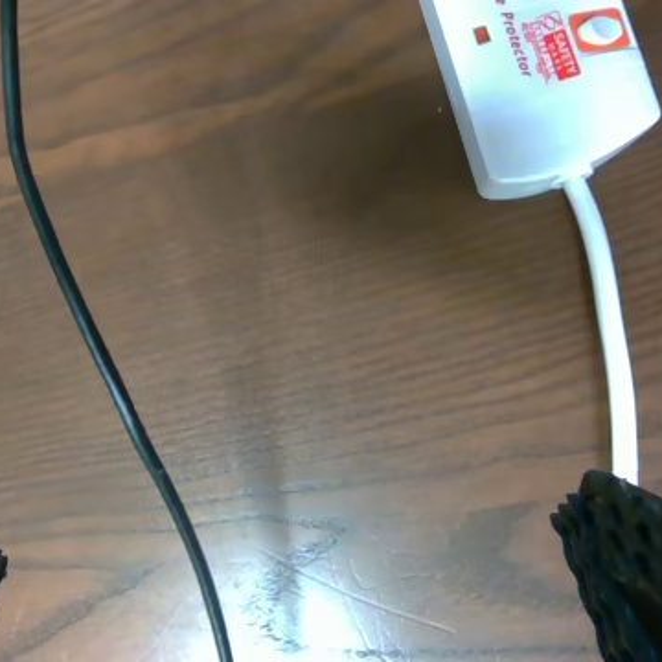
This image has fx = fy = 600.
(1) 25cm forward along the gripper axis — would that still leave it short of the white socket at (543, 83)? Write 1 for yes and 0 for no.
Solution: 0
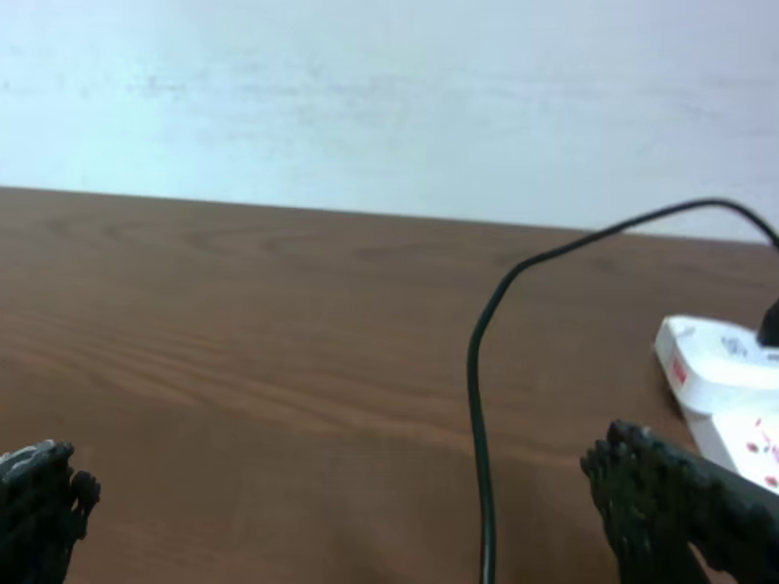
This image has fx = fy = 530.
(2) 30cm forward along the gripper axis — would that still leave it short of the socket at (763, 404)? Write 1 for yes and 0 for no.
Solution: 0
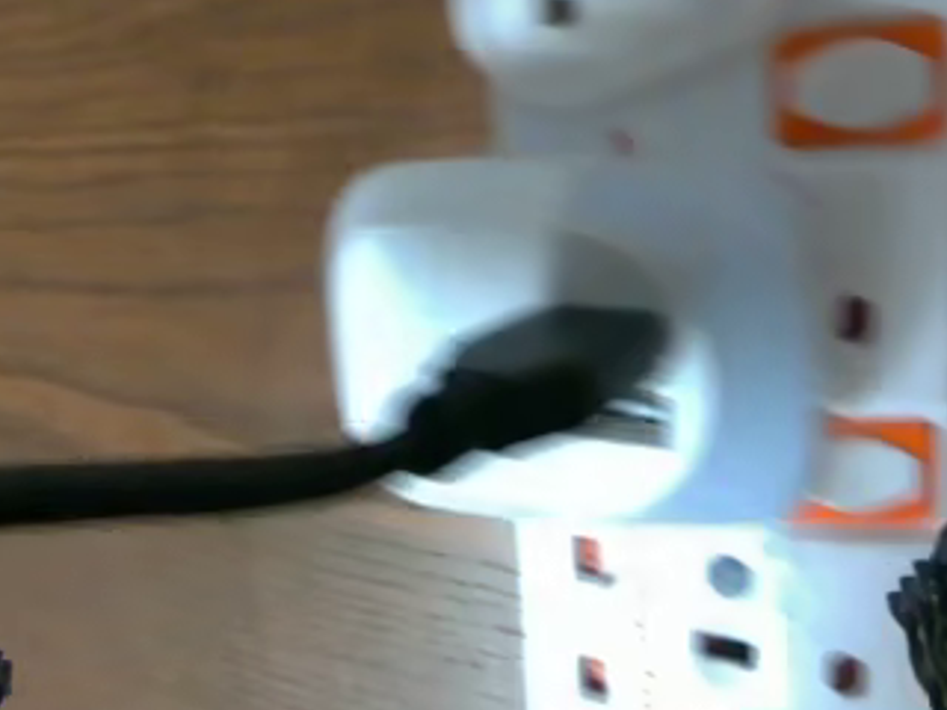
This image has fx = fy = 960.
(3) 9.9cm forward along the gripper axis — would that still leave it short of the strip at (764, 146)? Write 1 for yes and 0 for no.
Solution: 0
